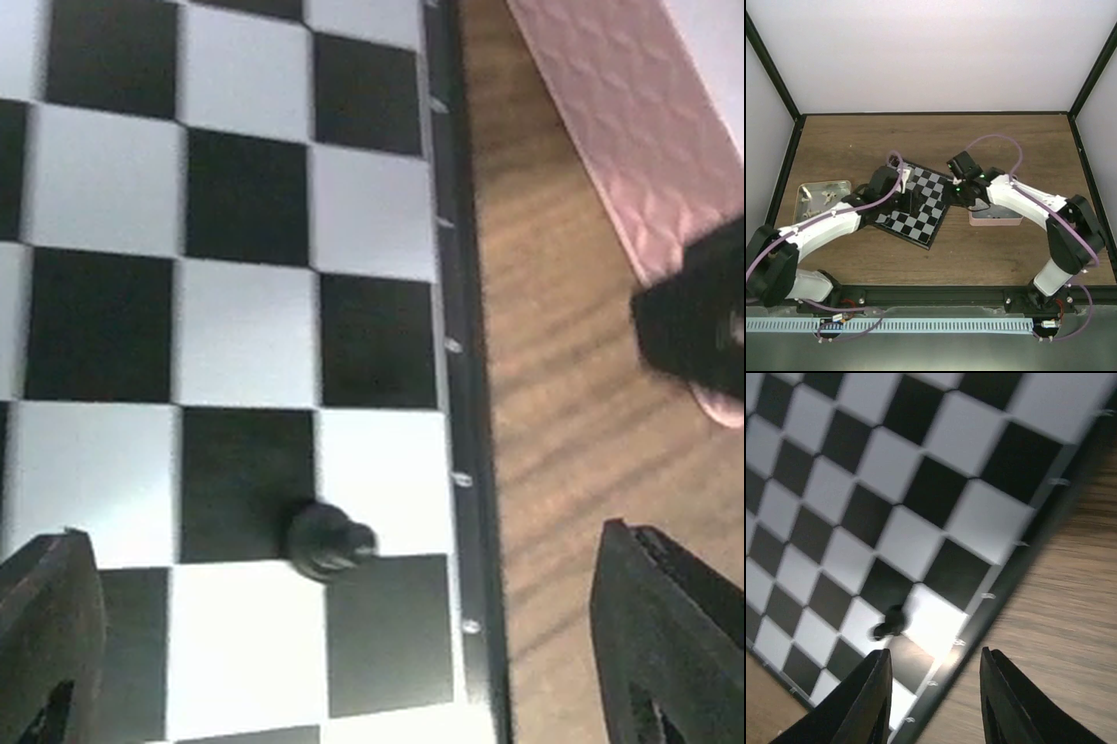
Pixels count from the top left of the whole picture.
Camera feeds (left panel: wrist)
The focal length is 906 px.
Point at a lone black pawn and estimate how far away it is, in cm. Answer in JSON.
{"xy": [323, 540], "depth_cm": 18.4}
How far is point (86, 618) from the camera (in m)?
0.091
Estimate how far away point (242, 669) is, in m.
0.178
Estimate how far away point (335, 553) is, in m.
0.182
